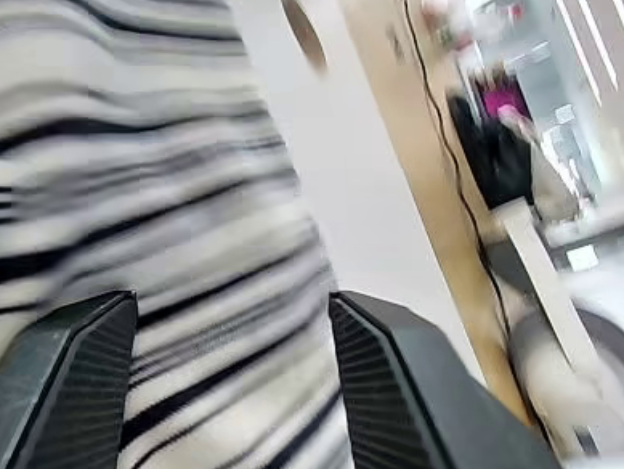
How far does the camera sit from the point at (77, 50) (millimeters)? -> That's 98 millimeters.
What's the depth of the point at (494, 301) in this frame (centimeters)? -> The camera is 53.8 centimeters from the point at (494, 301).
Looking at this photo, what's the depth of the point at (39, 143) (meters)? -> It's 0.086 meters away.
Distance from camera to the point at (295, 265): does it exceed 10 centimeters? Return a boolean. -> True
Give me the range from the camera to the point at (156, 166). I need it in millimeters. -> The point at (156, 166) sits about 111 millimeters away.
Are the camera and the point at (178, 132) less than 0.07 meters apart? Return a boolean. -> False
